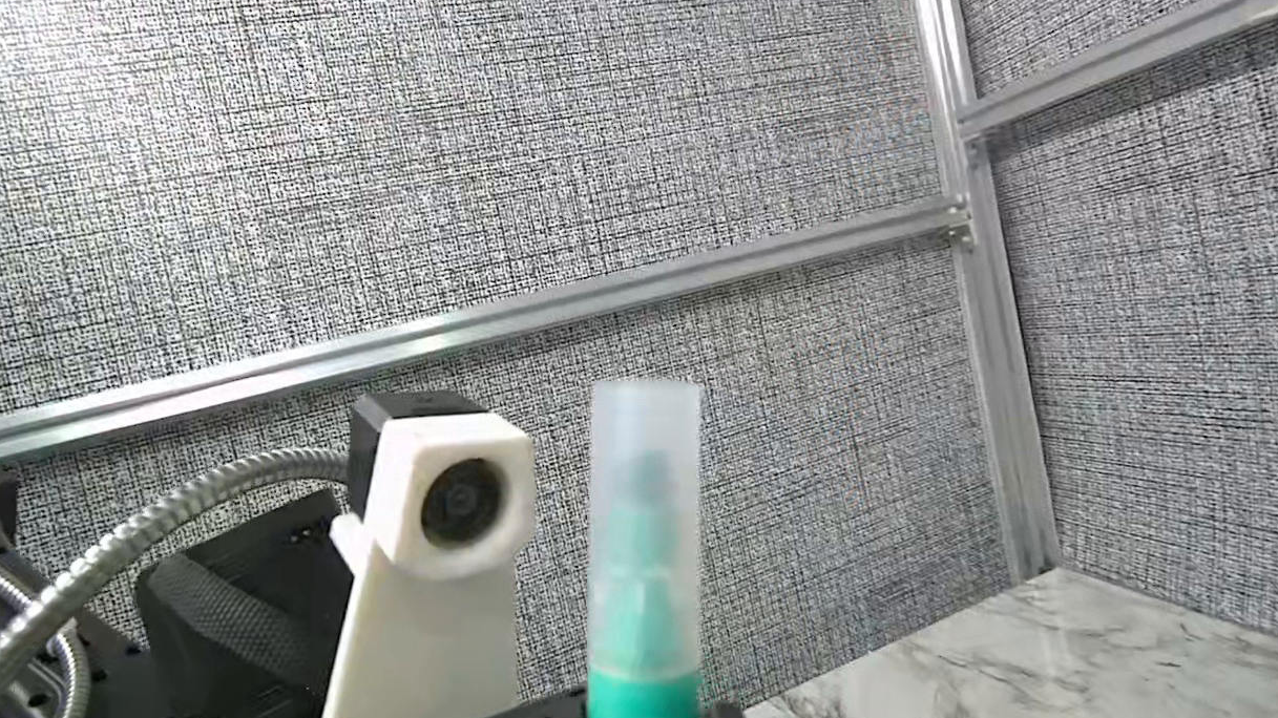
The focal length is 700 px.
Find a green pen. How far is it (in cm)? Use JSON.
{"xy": [648, 414], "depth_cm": 9.5}
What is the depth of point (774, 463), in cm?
74.9
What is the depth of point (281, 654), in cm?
20.4
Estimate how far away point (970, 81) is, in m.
0.779
